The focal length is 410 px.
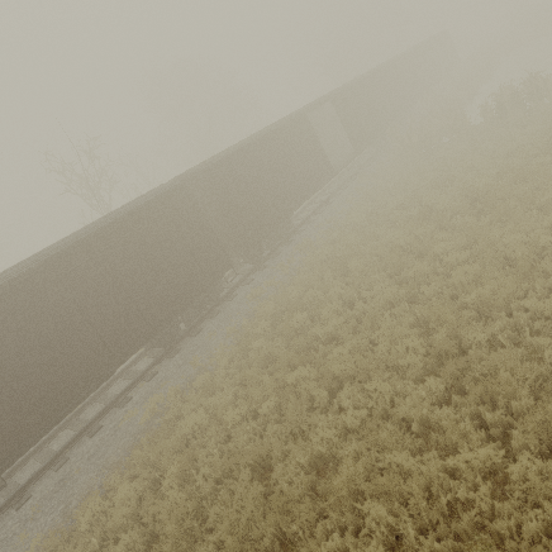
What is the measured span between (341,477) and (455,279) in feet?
17.5

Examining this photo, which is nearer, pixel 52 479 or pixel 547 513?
pixel 547 513

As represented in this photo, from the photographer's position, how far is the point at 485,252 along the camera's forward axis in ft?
33.6

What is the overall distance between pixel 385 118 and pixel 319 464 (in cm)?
2373

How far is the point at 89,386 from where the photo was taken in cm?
1149

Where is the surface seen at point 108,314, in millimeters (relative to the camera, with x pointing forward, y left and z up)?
(12009, 4838, -1028)

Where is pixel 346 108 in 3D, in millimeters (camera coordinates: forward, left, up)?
(22548, -4106, 9873)

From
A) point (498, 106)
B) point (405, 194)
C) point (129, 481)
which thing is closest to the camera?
point (129, 481)

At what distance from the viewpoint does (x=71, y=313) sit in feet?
37.1

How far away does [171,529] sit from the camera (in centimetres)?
747

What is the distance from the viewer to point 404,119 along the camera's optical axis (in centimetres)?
2925

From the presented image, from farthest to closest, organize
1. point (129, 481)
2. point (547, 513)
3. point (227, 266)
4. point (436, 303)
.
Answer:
point (227, 266)
point (129, 481)
point (436, 303)
point (547, 513)

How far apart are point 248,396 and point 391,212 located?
9595 millimetres

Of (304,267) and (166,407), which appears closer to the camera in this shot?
(166,407)

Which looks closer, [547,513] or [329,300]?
[547,513]

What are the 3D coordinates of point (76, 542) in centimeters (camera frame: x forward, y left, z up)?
(918, 409, -538)

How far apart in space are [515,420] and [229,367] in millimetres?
7705

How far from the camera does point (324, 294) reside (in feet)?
44.8

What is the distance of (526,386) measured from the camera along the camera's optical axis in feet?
20.5

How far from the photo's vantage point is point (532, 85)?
19.4m

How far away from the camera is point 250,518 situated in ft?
23.1
